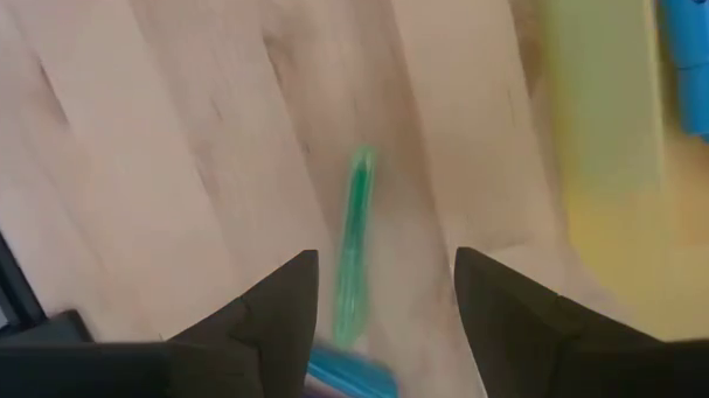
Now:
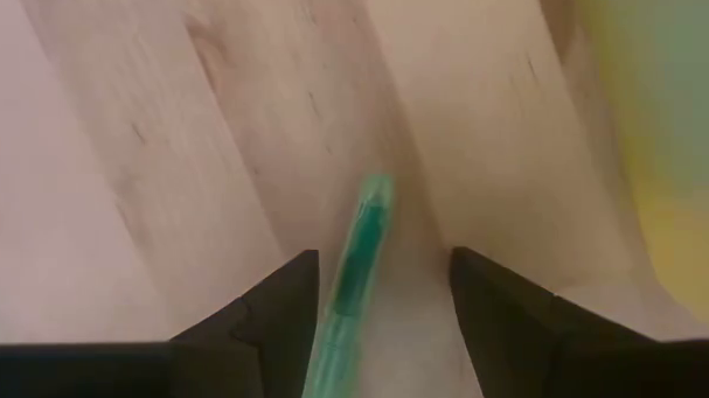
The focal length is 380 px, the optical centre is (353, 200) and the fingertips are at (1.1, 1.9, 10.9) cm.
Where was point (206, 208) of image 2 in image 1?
[265, 172]
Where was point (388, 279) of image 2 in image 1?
[388, 213]
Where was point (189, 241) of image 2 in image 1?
[250, 196]
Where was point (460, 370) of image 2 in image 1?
[439, 293]
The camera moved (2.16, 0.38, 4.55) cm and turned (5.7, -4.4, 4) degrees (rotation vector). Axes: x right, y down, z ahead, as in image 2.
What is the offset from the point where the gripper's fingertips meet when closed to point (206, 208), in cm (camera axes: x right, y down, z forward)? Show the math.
Same point in image 1: (265, 172)
Lens distortion: small
With the camera's turn undone = (265, 172) rotated by (-5.7, 4.4, -4) degrees = (295, 215)
Shift in x = 295 - 206 = 89 px
Pixels from centre = 295 - 353 = -58 px
Depth = (focal length · move right - pixels from centre · move ahead) / shift = (380 · 2.16 - (-58) · 4.55) / 89 = (820.8 - (-263.9)) / 89 = 1084.7 / 89 = 12.2 cm
Right of the camera = (x - centre x) · depth / focal length = (206 - 353) · 12.2 / 380 = -4.7 cm
Down from the camera = (y - centre y) · depth / focal length = (208 - 200) · 12.2 / 380 = 0.3 cm
From the fingertips = (right, down, depth) - fingertips = (-4.7, 0.3, 12.2) - (1.1, 1.9, 10.9) = (-5.8, -1.6, 1.3) cm
Would closing now pinch that exact spot? no
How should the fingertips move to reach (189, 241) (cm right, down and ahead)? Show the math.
Same point in image 1: (250, 196)
Lens distortion: small
With the camera's turn undone = (250, 196) rotated by (-5.7, 4.4, -4) degrees = (282, 240)
Shift in x = 282 - 189 = 93 px
Pixels from centre = 282 - 353 = -71 px
Depth = (focal length · move right - pixels from centre · move ahead) / shift = (380 · 2.16 - (-71) · 4.55) / 93 = (820.8 - (-323.05)) / 93 = 1143.85 / 93 = 12.3 cm
Right of the camera = (x - centre x) · depth / focal length = (189 - 353) · 12.3 / 380 = -5.3 cm
Down from the camera = (y - centre y) · depth / focal length = (241 - 200) · 12.3 / 380 = 1.3 cm
From the fingertips = (right, down, depth) - fingertips = (-5.3, 1.3, 12.3) - (1.1, 1.9, 10.9) = (-6.4, -0.6, 1.4) cm
Would closing now pinch that exact spot? no
